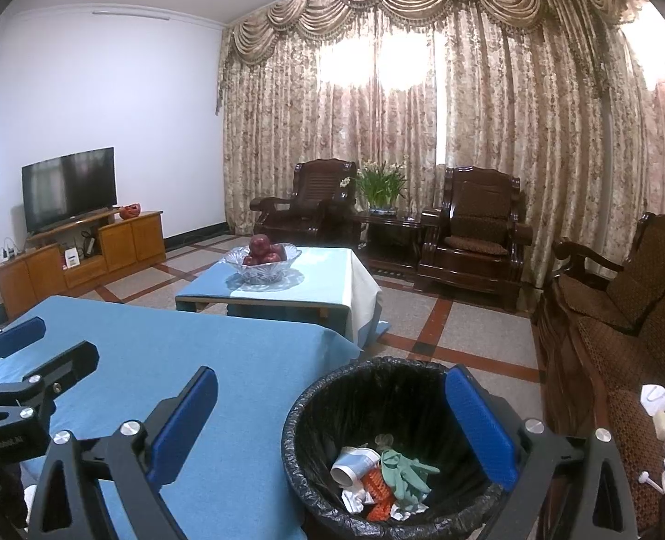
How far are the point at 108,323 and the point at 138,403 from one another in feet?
1.340

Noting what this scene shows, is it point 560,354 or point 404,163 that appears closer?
point 560,354

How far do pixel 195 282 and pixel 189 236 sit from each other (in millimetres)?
3080

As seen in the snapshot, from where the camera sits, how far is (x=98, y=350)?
51.3 centimetres

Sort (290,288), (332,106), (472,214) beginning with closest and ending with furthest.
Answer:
(290,288) < (472,214) < (332,106)

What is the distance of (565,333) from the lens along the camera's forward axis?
0.922 metres

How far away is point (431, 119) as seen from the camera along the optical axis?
235.1 cm

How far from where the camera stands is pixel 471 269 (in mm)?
1840

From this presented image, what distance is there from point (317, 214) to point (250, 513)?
7.688ft

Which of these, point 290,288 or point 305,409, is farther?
point 290,288

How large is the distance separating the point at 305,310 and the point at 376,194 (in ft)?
5.541

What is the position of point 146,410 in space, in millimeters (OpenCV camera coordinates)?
(-327, 241, 376)

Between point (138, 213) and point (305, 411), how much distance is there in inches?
124.79

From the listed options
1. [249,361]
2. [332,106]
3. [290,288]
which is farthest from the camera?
[332,106]

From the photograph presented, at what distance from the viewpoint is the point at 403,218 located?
7.490ft

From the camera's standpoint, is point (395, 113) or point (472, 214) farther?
point (395, 113)

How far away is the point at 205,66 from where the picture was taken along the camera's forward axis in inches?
121.26

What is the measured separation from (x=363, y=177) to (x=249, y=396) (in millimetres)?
2138

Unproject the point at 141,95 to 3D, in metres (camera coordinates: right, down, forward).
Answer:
(-2.319, -2.189, 2.402)

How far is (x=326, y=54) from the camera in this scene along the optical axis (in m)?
2.612

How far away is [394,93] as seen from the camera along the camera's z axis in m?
2.432

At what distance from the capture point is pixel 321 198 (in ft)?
9.491

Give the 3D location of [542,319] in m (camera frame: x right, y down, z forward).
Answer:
(1.224, 0.267, 1.313)
